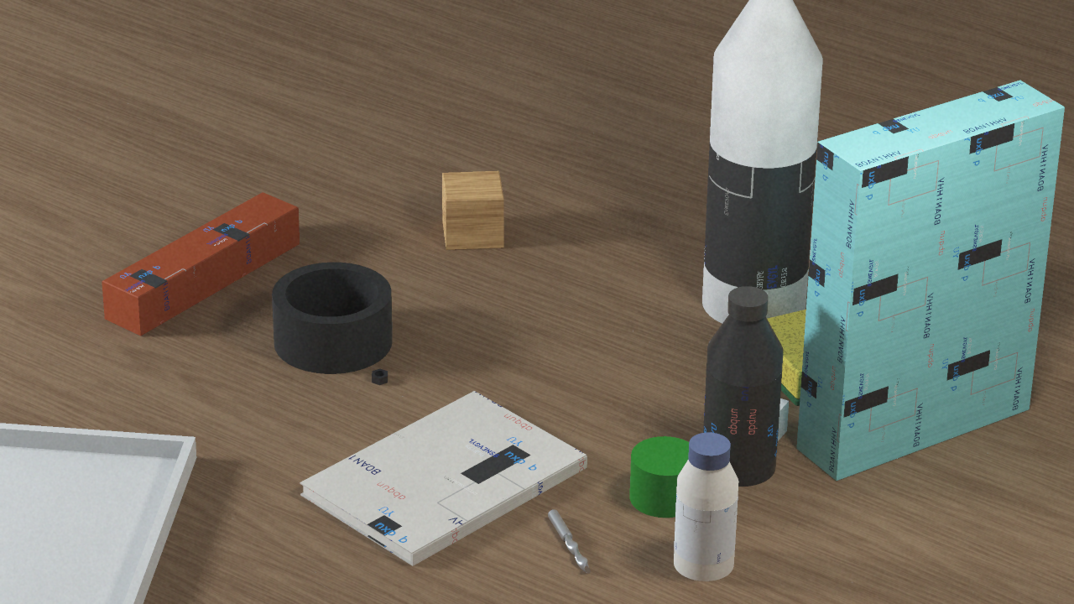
Which is farther out, the surface at (388, 540) or the surface at (706, 121)? Reply in plain English.
=> For the surface at (388, 540) versus the surface at (706, 121), the deeper object is the surface at (706, 121).
What's the length of the vector from the book seen at (443, 476) to the cube seen at (472, 210)? Reply in plain English.
=> Straight-line distance, the book seen at (443, 476) to the cube seen at (472, 210): 0.36 m.
How long would a straight line from the surface at (388, 540) to the surface at (706, 121) be? Reply in plain English.
=> The straight-line distance between the surface at (388, 540) and the surface at (706, 121) is 0.74 m.
what is distance of the nut seen at (379, 377) to the camera
Reply in plain English.
=> The picture puts the nut seen at (379, 377) at a depth of 2.40 m.
In terms of depth, which comes first from the camera: the surface at (329, 297) or the surface at (389, 39)? Reply in plain English.
=> For the surface at (329, 297) versus the surface at (389, 39), closer to the camera is the surface at (329, 297).
How far is the book seen at (443, 476) from where the picture was taken? Reply in plain English.
=> The estimated depth of the book seen at (443, 476) from the camera is 2.27 m.
what is distance of the cube seen at (472, 210) to the camera
Reply in plain English.
=> The cube seen at (472, 210) has a depth from the camera of 2.57 m.
What's the distance to the surface at (339, 314) from the camera position? Reply in plain English.
=> The surface at (339, 314) lies at roughly 2.49 m from the camera.
